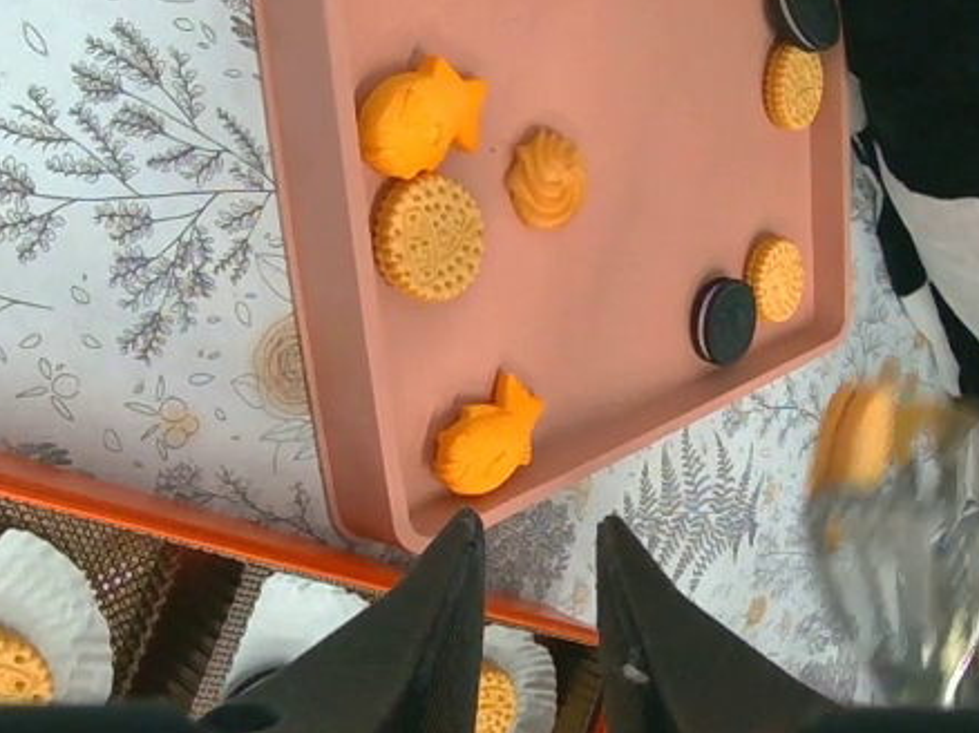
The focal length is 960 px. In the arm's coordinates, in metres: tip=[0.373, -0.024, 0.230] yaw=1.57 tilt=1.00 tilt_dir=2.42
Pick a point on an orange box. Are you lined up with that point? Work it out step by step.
Orange box: pixel (173, 593)
Going straight down, the gripper lands at: (42, 369)
Error right in the image ≈ 0.032 m
Error up in the image ≈ -0.080 m
Image right, in the arm's axes = (cos(yaw), sin(yaw)) = (cos(1.57), sin(1.57)) = (0.001, 1.000)
Image up, in the arm's axes = (-sin(yaw), cos(yaw)) = (-1.000, 0.001)
Move = error right × image right + error up × image up = 0.032 × (0.001, 1.000) + (-0.080) × (-1.000, 0.001) = (0.080, 0.032) m
Goal = tip + move = (0.373, -0.024) + (0.080, 0.032) = (0.453, 0.008) m
Distance to move = √(0.080² + 0.032²) = 0.086 m
Lined up (within 0.02 m)? 0.086 ≥ 0.02, so no
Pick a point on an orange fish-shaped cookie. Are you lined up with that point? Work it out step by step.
Orange fish-shaped cookie: pixel (423, 103)
Going straight down, the gripper lands at: (42, 369)
Error right in the image ≈ 0.123 m
Error up in the image ≈ 0.087 m
Image right, in the arm's axes = (cos(yaw), sin(yaw)) = (cos(1.57), sin(1.57)) = (0.001, 1.000)
Image up, in the arm's axes = (-sin(yaw), cos(yaw)) = (-1.000, 0.001)
Move = error right × image right + error up × image up = 0.123 × (0.001, 1.000) + 0.087 × (-1.000, 0.001) = (-0.087, 0.123) m
Goal = tip + move = (0.373, -0.024) + (-0.087, 0.123) = (0.286, 0.099) m
Distance to move = √((-0.087)² + 0.123²) = 0.151 m
Lined up (within 0.02 m)? 0.151 ≥ 0.02, so no
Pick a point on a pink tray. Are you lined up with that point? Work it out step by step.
Pink tray: pixel (602, 14)
Going straight down, the gripper lands at: (42, 369)
Error right in the image ≈ 0.234 m
Error up in the image ≈ 0.136 m
Image right, in the arm's axes = (cos(yaw), sin(yaw)) = (cos(1.57), sin(1.57)) = (0.001, 1.000)
Image up, in the arm's axes = (-sin(yaw), cos(yaw)) = (-1.000, 0.001)
Move = error right × image right + error up × image up = 0.234 × (0.001, 1.000) + 0.136 × (-1.000, 0.001) = (-0.136, 0.234) m
Goal = tip + move = (0.373, -0.024) + (-0.136, 0.234) = (0.237, 0.210) m
Distance to move = √((-0.136)² + 0.234²) = 0.271 m
Lined up (within 0.02 m)? 0.271 ≥ 0.02, so no
